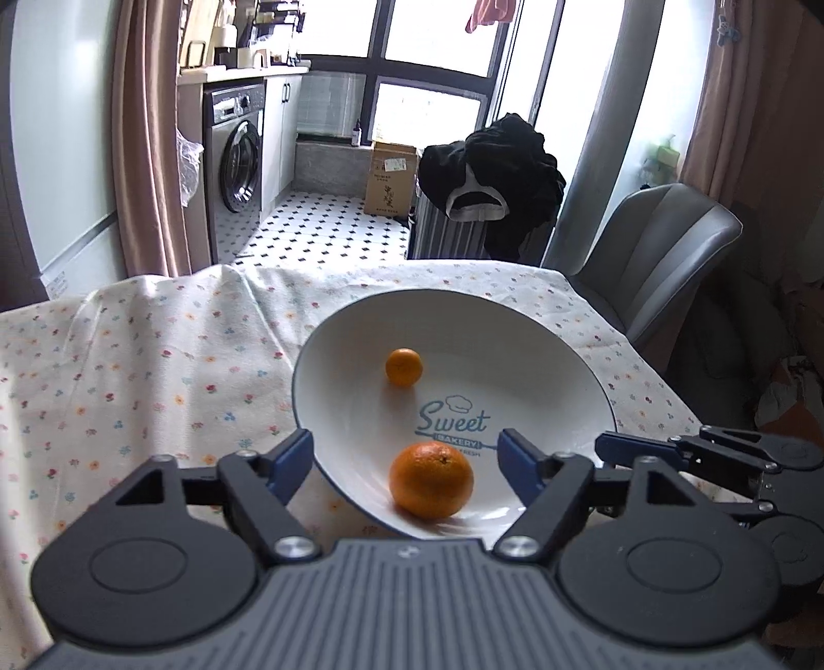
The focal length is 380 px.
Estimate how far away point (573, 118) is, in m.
1.196
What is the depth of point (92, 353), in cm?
22.9
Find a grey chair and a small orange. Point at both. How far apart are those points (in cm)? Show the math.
Grey chair: pixel (659, 258), depth ≈ 85.8 cm
Small orange: pixel (403, 366), depth ≈ 25.0 cm
Difference across the image ≈ 73.6 cm
Depth difference = 85.8 − 25.0 = 60.8 cm
Straight-line distance = √(difference across the image² + depth difference²) = √(73.6² + 60.8²) = 95.5 cm
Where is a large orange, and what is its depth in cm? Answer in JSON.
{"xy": [431, 480], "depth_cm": 17.4}
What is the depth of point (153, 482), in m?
0.076
